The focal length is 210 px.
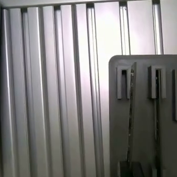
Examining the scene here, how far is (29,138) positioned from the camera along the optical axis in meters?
0.259

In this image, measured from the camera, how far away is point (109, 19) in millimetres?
249

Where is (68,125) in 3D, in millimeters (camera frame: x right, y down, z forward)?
(-23, 44, 252)

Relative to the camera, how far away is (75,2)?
25.5cm

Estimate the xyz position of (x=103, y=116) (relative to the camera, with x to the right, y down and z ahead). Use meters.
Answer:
(0.018, 0.033, 0.246)

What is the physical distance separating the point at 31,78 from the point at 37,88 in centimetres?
1.3

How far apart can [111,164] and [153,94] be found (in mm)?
96

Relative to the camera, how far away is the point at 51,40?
25.7 centimetres

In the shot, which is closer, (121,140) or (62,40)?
(121,140)

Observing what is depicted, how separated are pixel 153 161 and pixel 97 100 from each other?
0.315 ft

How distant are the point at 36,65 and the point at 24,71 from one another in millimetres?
17

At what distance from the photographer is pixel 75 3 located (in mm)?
256

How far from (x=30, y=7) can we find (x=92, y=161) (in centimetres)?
20.1

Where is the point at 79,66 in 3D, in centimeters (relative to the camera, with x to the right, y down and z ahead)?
(-1.1, -2.6, 25.3)

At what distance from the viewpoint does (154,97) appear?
0.210 metres

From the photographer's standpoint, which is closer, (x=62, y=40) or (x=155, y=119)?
(x=155, y=119)

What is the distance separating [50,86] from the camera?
0.842 ft

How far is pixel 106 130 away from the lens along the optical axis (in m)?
0.245

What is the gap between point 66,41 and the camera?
0.255 m

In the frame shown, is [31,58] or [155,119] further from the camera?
[31,58]

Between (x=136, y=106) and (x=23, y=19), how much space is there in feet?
0.569
